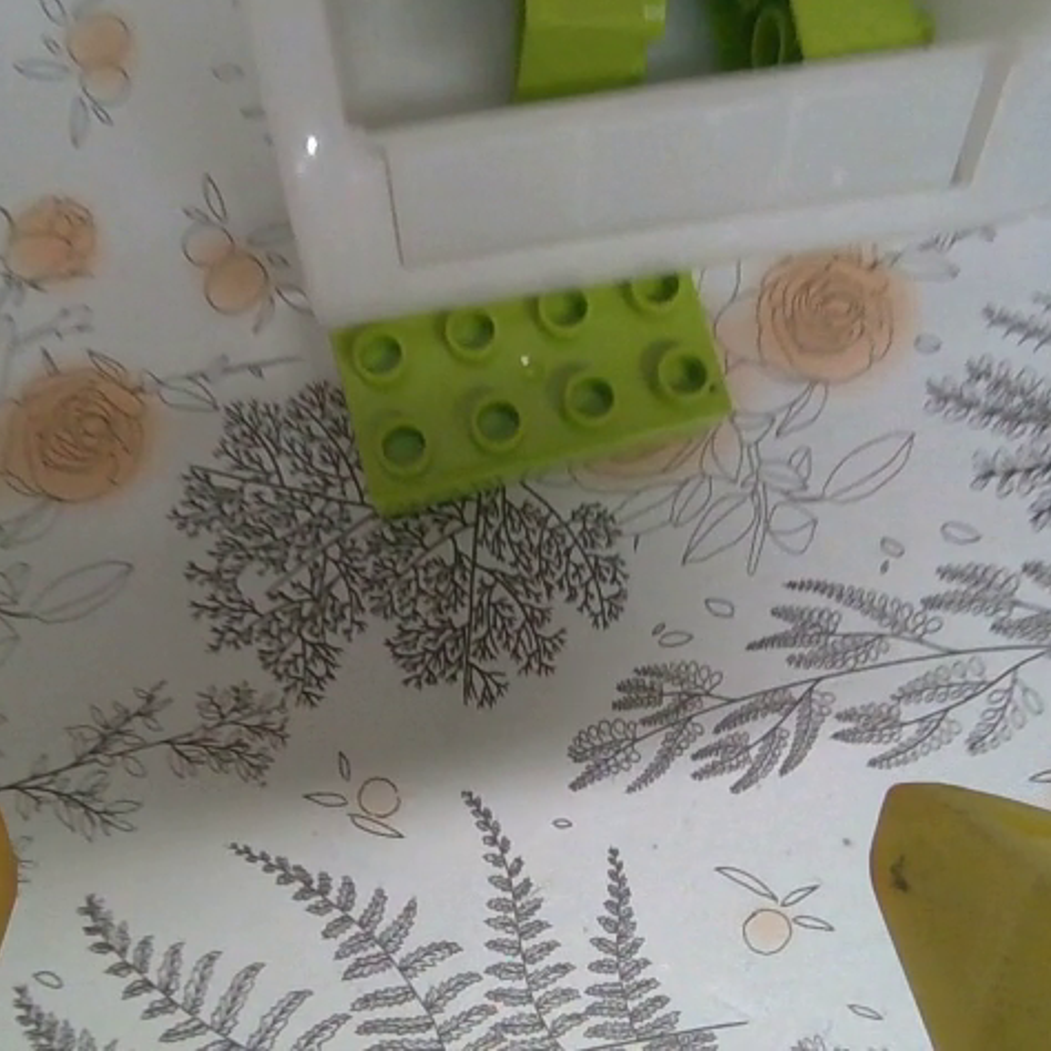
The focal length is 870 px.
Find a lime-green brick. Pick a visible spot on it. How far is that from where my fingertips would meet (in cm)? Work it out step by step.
Where the fingertips would meet: at (440, 836), depth ~ 9.4 cm
Lime-green brick: at (468, 398), depth ~ 14.6 cm
Forward = object depth - fingertip depth = 14.6 - 9.4 = 5.2 cm
Right of the fingertips ~ 0.6 cm
Down from the fingertips ~ -5.5 cm
Distance = sqrt(forward**2 + right**2 + down**2) = sqrt(5.2**2 + 0.6**2 + (-5.5)**2) = 7.6 cm
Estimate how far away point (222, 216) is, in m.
0.172
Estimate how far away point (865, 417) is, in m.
0.164
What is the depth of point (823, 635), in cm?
16.0
